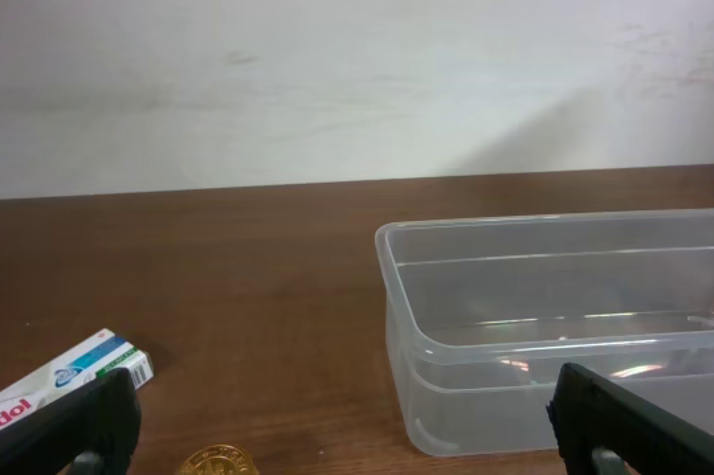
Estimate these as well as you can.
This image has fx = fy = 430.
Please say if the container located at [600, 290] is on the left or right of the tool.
right
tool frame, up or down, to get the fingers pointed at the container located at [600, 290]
down
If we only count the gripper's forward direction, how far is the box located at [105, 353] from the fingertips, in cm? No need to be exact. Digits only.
16
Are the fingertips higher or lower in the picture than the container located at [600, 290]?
Lower
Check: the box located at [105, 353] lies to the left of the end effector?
Yes
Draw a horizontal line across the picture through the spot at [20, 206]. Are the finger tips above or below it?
Below
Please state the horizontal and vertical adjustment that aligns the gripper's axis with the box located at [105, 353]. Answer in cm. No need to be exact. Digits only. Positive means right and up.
[-17, -13]
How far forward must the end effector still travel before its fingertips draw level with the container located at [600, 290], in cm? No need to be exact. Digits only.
23
